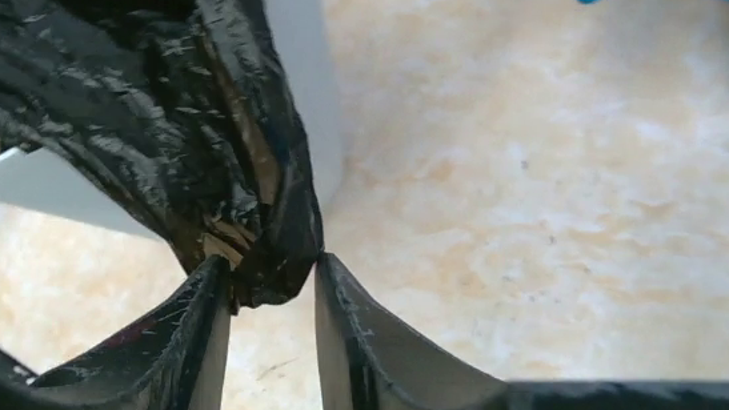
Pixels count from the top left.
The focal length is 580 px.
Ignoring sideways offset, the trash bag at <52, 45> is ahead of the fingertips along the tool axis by 5 cm.
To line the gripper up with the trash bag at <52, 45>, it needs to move 6 cm to the left.
